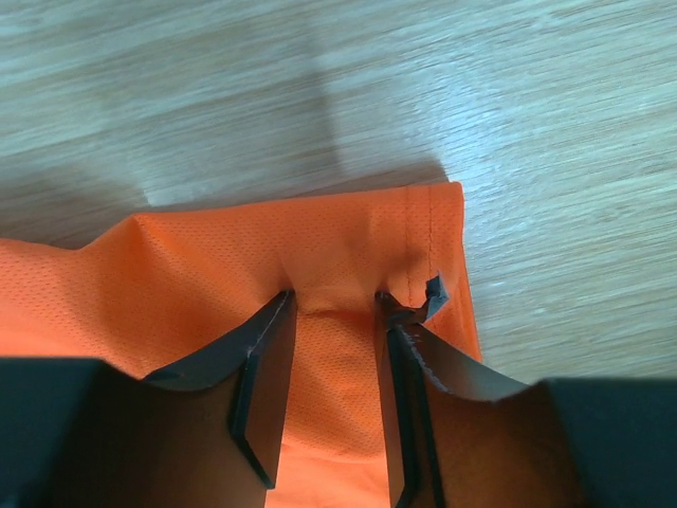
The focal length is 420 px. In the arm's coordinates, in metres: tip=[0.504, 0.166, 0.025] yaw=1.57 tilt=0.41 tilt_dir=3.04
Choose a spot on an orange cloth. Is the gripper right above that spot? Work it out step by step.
Orange cloth: pixel (138, 298)
Where the gripper would land: (332, 303)
Gap right in the picture ~ -0.065 m
Gap up in the picture ~ 0.007 m
Picture right, in the arm's axes = (cos(yaw), sin(yaw)) = (cos(1.57), sin(1.57)) = (0.001, 1.000)
Picture up, in the arm's axes = (-sin(yaw), cos(yaw)) = (-1.000, 0.001)
Move = gap right * picture right + gap up * picture up = -0.065 * (0.001, 1.000) + 0.007 * (-1.000, 0.001) = (-0.007, -0.065) m
Target = tip + move = (0.504, 0.166) + (-0.007, -0.065) = (0.497, 0.101) m
Length of the move = sqrt((-0.007)**2 + (-0.065)**2) = 0.065 m
Lined up (within 0.02 m)? 0.065 >= 0.02, so no
